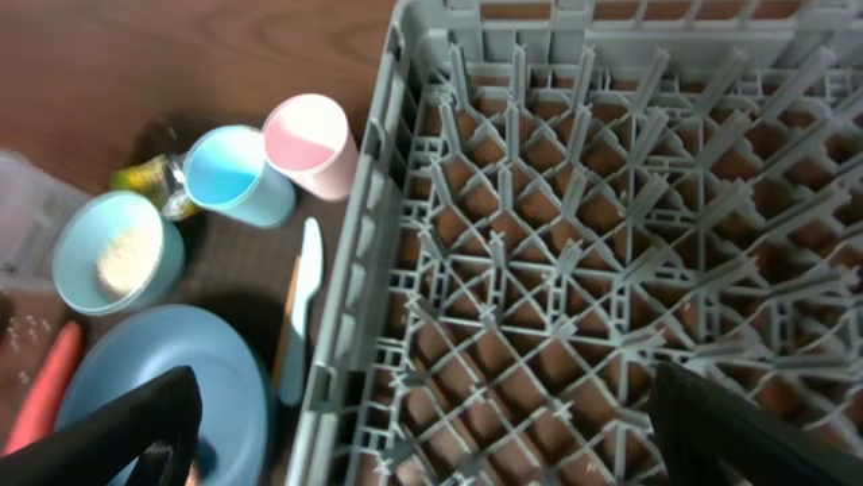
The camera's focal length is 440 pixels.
Does the large blue plate at 171,336 need to move down or up in the image so that it reaches the bowl at 122,211?
(A) up
(B) down
A
Compared with the bowl at 122,211, is the grey rack at 603,222 on the right or the left in the picture?
(A) right
(B) left
A
The grey rack at 603,222 is the target. Which way does the large blue plate at 171,336 have to move in the image to reach it, right or left?
(A) left
(B) right
B
Is the bowl at 122,211 skinnier than 10 inches?
(A) No
(B) Yes
B
Which way, up or down in the image, would the grey rack at 603,222 have to slide to end up at the large blue plate at 171,336?
(A) down
(B) up
A
